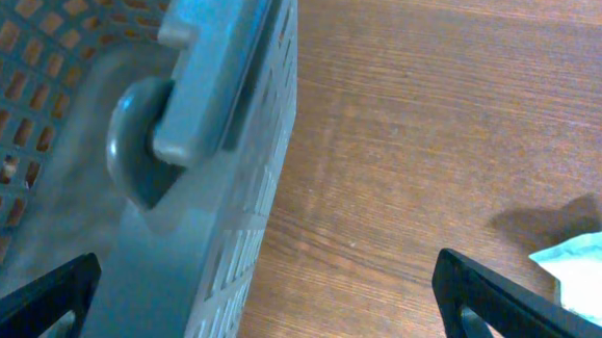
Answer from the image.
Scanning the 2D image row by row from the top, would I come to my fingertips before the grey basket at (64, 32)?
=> no
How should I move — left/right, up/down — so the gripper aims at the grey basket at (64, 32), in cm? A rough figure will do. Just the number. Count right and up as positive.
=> -20, +3
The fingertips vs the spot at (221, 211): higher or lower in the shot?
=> lower
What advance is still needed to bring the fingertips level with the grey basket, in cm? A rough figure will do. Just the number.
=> 28
